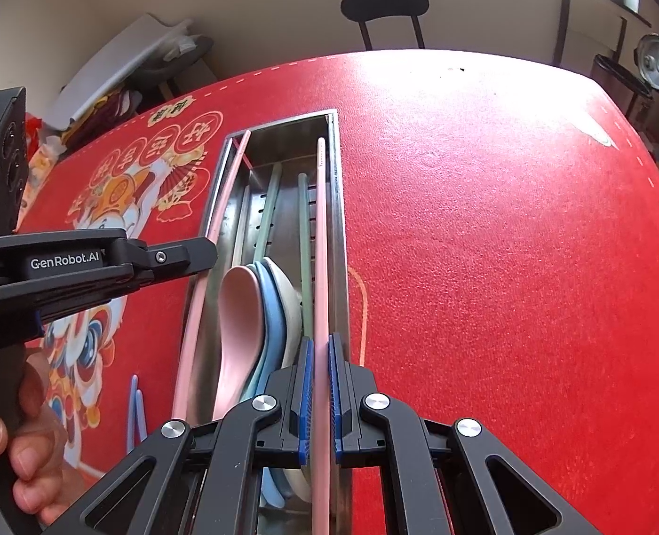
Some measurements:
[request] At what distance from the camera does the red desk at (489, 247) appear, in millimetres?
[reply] 173 millimeters.
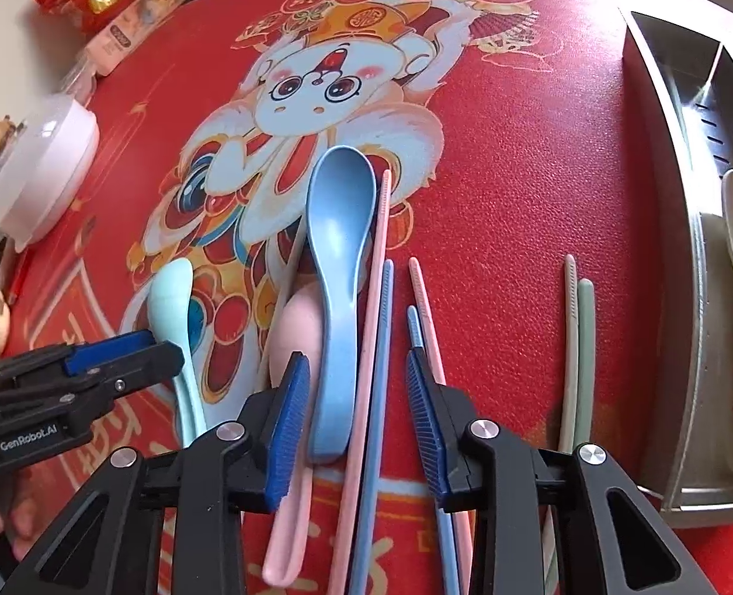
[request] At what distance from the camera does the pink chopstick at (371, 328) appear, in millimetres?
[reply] 154 millimeters.
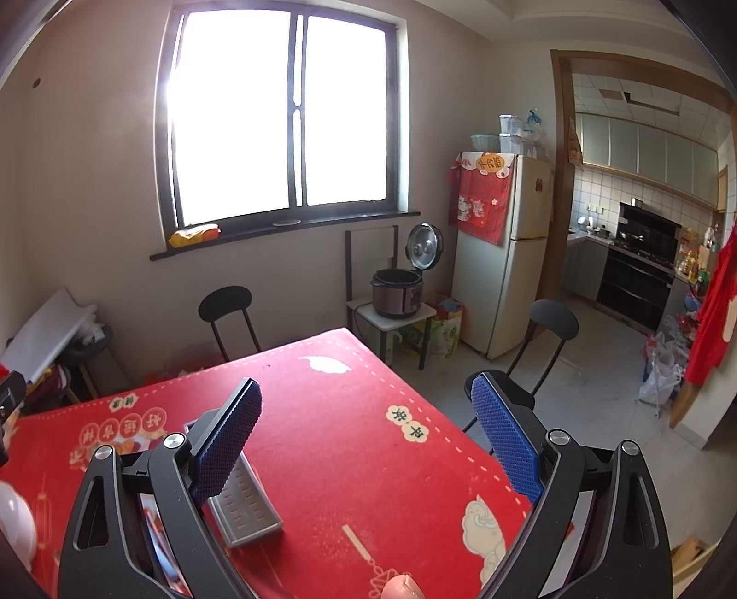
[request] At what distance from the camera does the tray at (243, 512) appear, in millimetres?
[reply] 345 millimeters.
